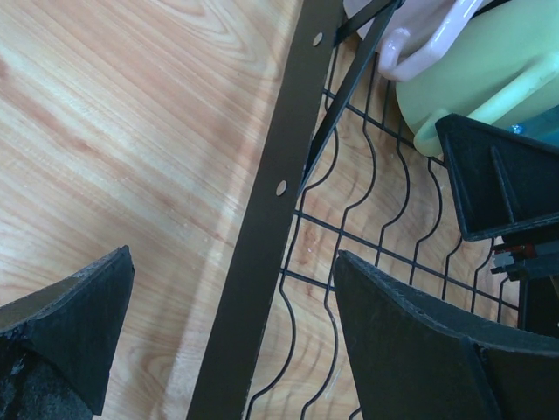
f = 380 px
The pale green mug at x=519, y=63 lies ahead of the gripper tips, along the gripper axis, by 13 cm.
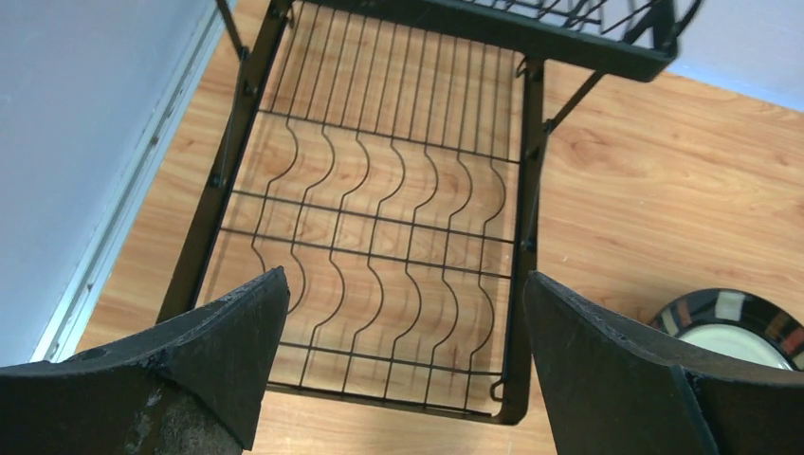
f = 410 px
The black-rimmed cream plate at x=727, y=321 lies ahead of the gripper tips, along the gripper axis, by 9 cm.
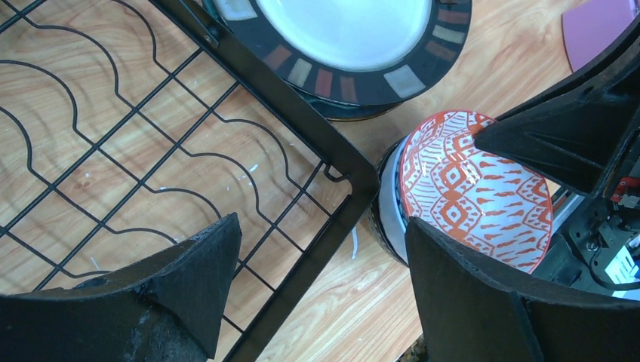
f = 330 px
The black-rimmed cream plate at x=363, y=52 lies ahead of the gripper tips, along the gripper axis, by 17 cm.
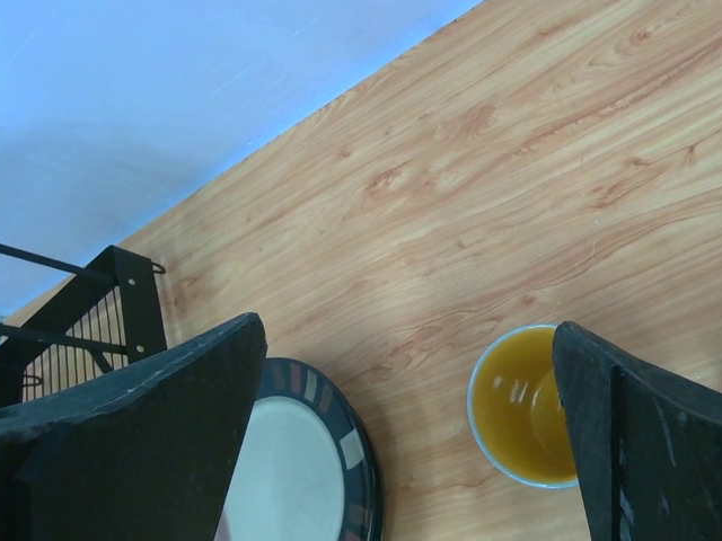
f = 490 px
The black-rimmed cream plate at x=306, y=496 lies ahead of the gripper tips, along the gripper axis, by 2 cm.
